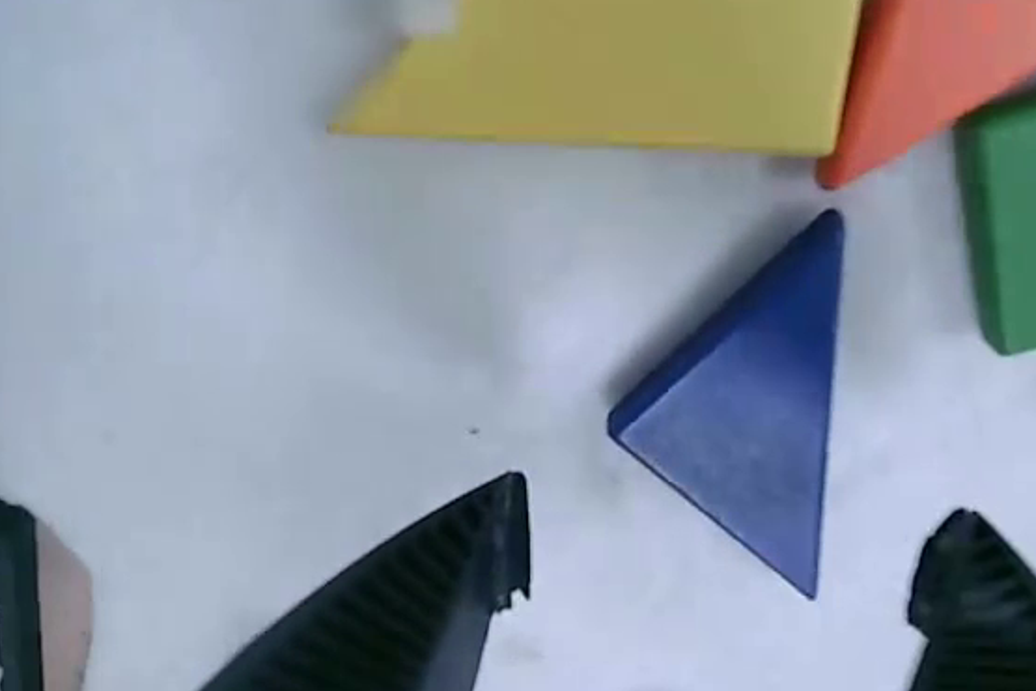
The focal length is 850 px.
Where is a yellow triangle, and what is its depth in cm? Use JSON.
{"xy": [643, 27], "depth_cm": 12.2}
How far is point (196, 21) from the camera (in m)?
0.129
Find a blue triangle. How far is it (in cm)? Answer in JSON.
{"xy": [745, 409], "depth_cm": 15.5}
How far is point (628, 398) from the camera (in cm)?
15.9
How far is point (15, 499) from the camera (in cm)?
16.9
